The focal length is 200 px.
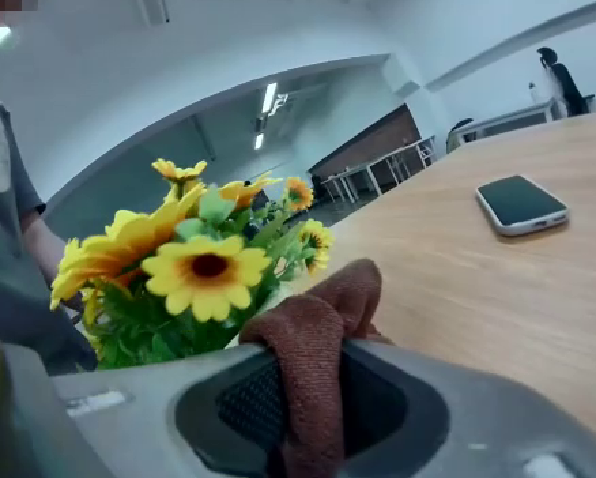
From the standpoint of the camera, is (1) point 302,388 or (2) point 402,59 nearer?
(1) point 302,388

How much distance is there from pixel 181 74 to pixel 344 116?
11.270ft

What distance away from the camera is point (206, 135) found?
15.025 feet

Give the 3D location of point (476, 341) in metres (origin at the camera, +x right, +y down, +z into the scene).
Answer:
(0.112, 0.067, 0.095)

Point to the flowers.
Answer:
(195, 271)

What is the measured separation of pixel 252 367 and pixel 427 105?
138.06 inches

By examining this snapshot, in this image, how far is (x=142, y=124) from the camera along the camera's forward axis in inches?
64.56

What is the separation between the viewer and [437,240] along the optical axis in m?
0.229

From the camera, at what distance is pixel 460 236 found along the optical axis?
0.205 meters

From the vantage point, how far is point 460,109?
2.000 meters

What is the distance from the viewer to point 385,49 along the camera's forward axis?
6.825 ft

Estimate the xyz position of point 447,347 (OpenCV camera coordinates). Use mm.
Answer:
(96, 73, 106)

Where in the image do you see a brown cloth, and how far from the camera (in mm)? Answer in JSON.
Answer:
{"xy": [313, 334], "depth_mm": 83}

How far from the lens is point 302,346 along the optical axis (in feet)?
0.267

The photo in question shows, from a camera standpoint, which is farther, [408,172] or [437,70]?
[408,172]

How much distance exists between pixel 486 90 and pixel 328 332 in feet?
10.707

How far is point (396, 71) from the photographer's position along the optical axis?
7.302ft

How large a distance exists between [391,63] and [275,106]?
2545 mm
